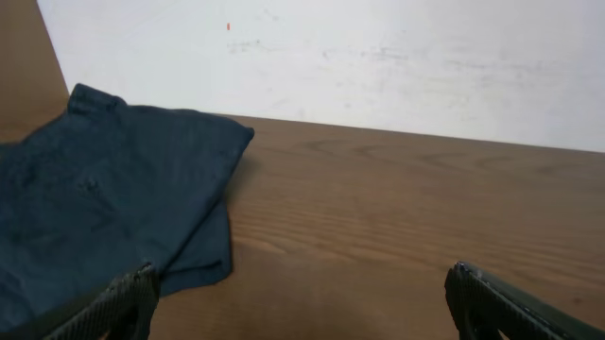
[request] From the wrist camera, does the cloth at pixel (114,178) show up left or right of the gripper?
[reply] Left.
[request] The cloth at pixel (114,178): how far in front of the fingers, along the direction the hand points?
[reply] 23.0 cm.
